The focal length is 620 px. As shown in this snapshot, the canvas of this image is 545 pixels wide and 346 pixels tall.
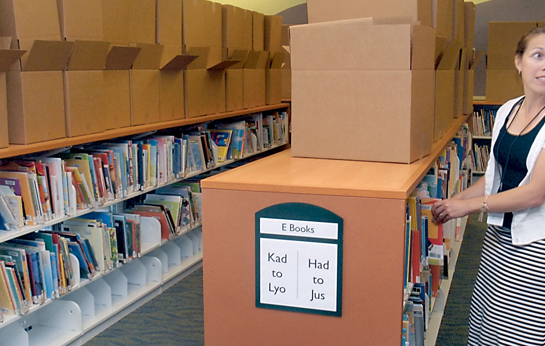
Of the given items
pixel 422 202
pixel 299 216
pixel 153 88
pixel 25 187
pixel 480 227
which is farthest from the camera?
pixel 480 227

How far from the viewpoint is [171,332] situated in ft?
10.8

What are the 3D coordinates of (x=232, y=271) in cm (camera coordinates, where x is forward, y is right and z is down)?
(197, -13, 31)

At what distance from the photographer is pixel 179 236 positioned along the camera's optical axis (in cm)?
426

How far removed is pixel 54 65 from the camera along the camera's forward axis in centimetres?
288

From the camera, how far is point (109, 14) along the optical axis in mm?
3274

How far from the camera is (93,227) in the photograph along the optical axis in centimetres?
323

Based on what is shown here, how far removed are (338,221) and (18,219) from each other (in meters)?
1.59

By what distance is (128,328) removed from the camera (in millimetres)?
3344

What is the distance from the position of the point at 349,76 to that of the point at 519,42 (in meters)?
0.58

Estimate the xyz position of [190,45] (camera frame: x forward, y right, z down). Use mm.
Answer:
(4038, -528, -826)

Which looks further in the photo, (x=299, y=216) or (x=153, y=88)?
(x=153, y=88)

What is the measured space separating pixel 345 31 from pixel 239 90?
8.98 ft

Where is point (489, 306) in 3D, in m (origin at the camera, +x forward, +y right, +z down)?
(2.05, 0.73, 0.45)

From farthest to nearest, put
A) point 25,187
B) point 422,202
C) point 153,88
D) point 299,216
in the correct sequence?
point 153,88 → point 25,187 → point 422,202 → point 299,216

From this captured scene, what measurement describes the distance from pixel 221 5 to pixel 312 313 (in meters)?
3.05

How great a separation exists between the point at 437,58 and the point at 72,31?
171cm

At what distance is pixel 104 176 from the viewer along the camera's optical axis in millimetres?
3297

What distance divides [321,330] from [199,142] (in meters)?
2.58

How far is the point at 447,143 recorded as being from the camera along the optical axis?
2961 millimetres

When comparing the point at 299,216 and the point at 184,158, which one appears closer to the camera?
the point at 299,216

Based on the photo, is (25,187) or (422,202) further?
(25,187)

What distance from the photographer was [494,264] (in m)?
2.04
